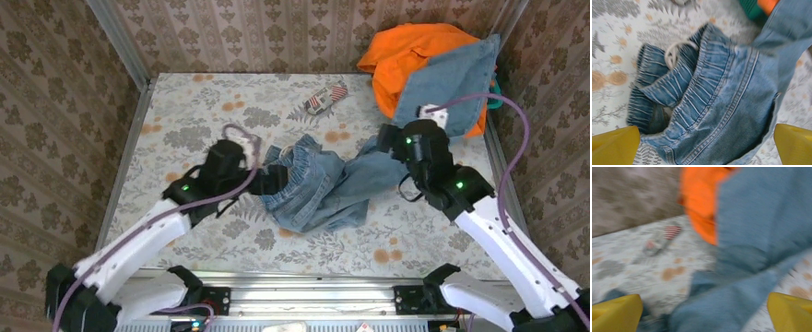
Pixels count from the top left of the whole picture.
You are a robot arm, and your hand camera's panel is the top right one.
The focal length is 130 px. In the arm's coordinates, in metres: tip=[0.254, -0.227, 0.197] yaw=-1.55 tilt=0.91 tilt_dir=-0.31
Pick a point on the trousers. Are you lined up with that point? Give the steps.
Trousers: at (729, 96)
Spot straight below the gripper: (673, 135)
Offset right in the picture: about 0.075 m
Offset up in the picture: about 0.054 m
Picture right, in the arm's axes = (cos(yaw), sin(yaw)) = (cos(-1.55), sin(-1.55)) = (0.021, -1.000)
Picture up, in the arm's axes = (-sin(yaw), cos(yaw)) = (1.000, 0.021)
Move = offset right * picture right + offset up * picture up = 0.075 * (0.021, -1.000) + 0.054 * (1.000, 0.021) = (0.056, -0.074) m
Target = tip + move = (0.254, -0.227) + (0.056, -0.074) = (0.310, -0.301) m
Distance to move = sqrt(0.056^2 + (-0.074)^2) = 0.093 m
Lined up (within 0.02 m)? 0.093 >= 0.02, so no
